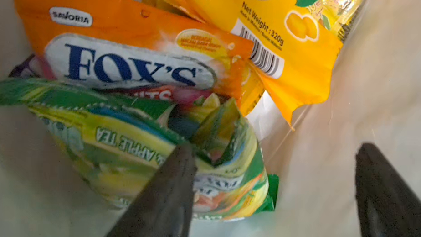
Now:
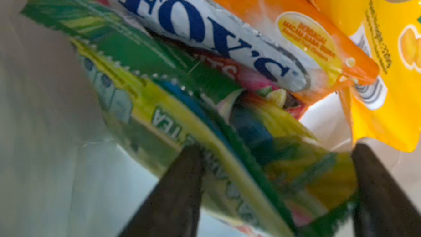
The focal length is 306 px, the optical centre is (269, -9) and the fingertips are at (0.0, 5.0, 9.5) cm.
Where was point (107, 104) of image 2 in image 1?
[67, 143]
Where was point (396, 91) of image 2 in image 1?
[294, 59]
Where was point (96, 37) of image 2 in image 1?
[44, 98]
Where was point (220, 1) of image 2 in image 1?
[134, 43]
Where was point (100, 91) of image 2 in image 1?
[59, 135]
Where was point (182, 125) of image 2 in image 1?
[116, 131]
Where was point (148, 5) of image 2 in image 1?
[86, 68]
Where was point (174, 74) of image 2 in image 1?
[106, 99]
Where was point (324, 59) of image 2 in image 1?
[213, 51]
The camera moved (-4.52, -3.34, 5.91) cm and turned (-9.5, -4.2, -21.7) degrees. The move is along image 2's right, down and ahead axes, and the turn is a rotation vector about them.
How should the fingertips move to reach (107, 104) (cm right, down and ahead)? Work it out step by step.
Match in image 1: (67, 143)
Lens distortion: small
Corrected for the turn = (67, 143) rotated by (9.5, 4.2, 21.7) degrees = (77, 8)
Disparity in y = 8 − 104 = -96 px
Pixels from centre = 8 − (-9) = 17 px
Depth = (focal length × move down − pixels from centre × move ahead) / disparity = (306 × (-3.34) − 17 × 5.91) / (-96) = (-1022.04 − 100.47) / (-96) = -1122.51 / (-96) = 11.7 cm
Right of the camera ≈ -6.2 cm
Down from the camera ≈ 4.0 cm
From the fingertips = (right, down, depth) − fingertips = (-6.2, 4.0, 11.7) − (0.0, 5.0, 9.5) = (-6.2, -1.0, 2.2) cm
Would closing now pinch that exact spot? no
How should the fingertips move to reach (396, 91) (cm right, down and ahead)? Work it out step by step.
Match in image 1: (294, 59)
Lens distortion: small
Corrected for the turn = (294, 59) rotated by (9.5, 4.2, 21.7) degrees = (298, 17)
Disparity in x = 298 − 396 = -98 px
Pixels from centre = 298 − 269 = 29 px
Depth = (focal length × move right − pixels from centre × move ahead) / disparity = (306 × (-4.52) − 29 × 5.91) / (-98) = (-1383.12 − 171.39) / (-98) = -1554.51 / (-98) = 15.9 cm
Right of the camera ≈ 6.5 cm
Down from the camera ≈ 4.8 cm
From the fingertips = (right, down, depth) − fingertips = (6.5, 4.8, 15.9) − (0.0, 5.0, 9.5) = (6.5, -0.2, 6.4) cm
Would closing now pinch that exact spot? no
